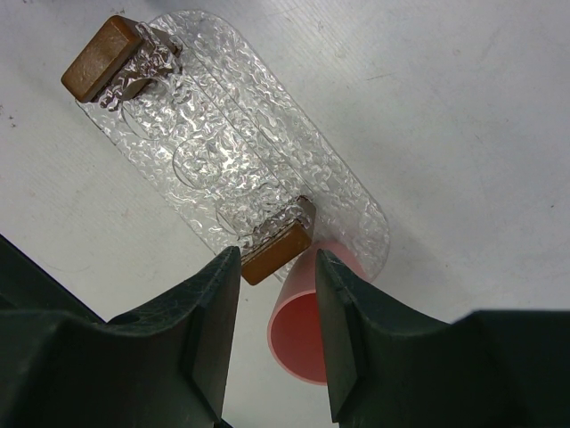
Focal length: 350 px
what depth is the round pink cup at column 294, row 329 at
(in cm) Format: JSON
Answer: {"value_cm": 26.5}
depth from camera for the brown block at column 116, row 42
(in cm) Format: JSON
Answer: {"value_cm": 21.2}
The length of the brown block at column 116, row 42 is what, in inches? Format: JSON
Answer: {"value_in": 2.4}
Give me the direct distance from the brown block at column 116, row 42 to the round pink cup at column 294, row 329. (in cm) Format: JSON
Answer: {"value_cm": 22.8}
